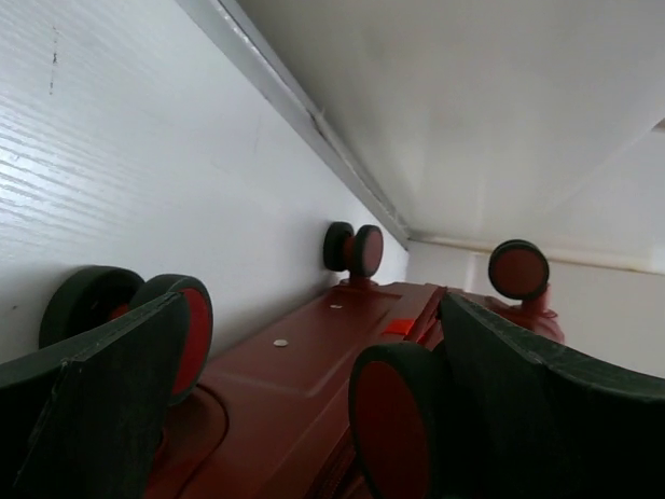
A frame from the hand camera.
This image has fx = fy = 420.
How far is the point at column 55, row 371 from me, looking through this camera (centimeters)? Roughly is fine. 8
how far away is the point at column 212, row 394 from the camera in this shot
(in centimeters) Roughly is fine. 21
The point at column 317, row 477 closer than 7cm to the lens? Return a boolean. false
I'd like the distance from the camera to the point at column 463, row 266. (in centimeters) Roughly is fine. 98
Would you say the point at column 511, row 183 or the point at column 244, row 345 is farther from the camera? point at column 511, row 183
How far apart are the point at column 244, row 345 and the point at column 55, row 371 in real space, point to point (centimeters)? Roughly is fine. 20
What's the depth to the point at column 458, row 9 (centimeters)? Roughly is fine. 28
